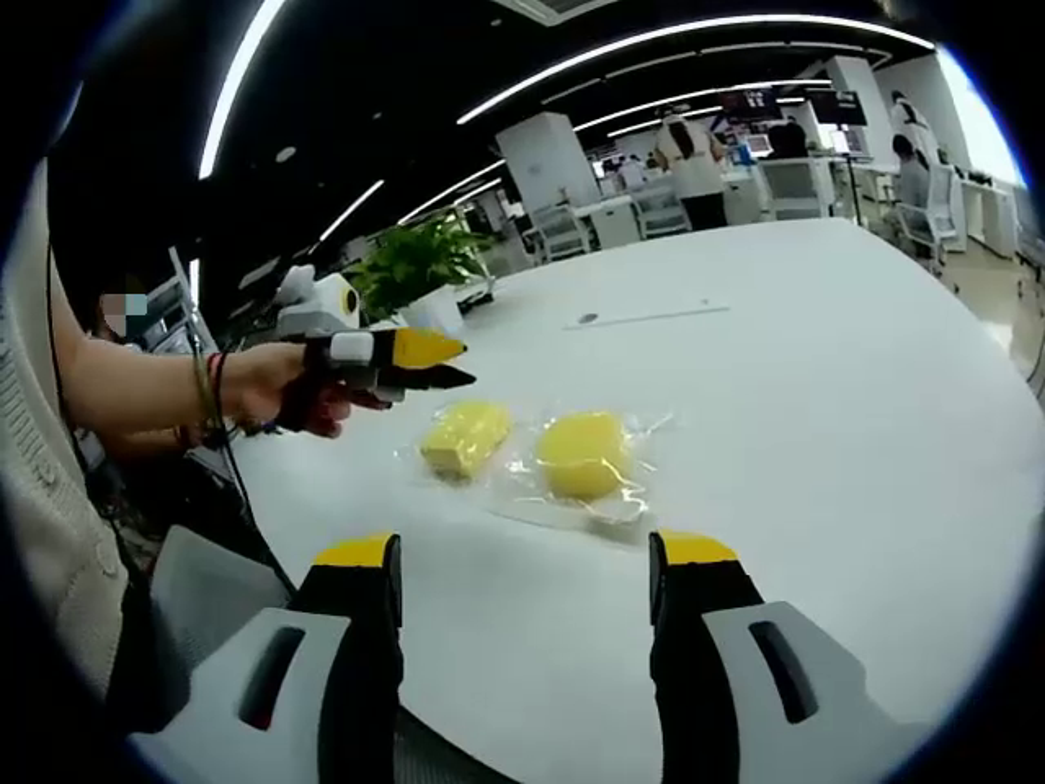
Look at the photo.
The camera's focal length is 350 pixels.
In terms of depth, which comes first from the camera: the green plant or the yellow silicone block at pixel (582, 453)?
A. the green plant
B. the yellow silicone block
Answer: B
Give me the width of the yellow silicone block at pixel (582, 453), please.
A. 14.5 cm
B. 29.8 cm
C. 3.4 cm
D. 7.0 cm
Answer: D
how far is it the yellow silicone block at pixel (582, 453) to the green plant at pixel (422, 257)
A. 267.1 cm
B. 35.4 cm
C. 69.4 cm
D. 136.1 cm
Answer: C
